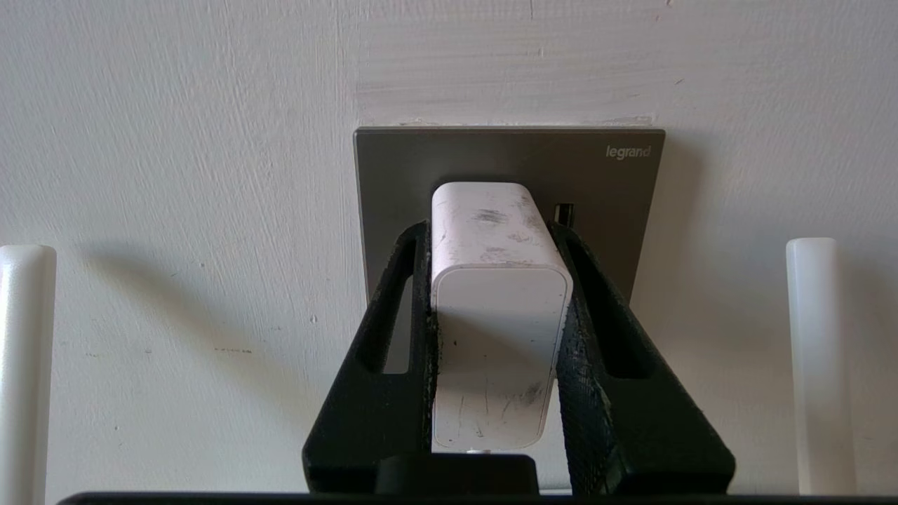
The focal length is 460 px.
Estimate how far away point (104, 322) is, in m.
0.16
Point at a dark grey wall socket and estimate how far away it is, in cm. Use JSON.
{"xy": [506, 162], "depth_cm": 13.4}
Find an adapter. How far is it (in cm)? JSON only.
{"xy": [500, 309], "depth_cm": 9.6}
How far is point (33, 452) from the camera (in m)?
0.14
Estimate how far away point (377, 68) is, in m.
0.13
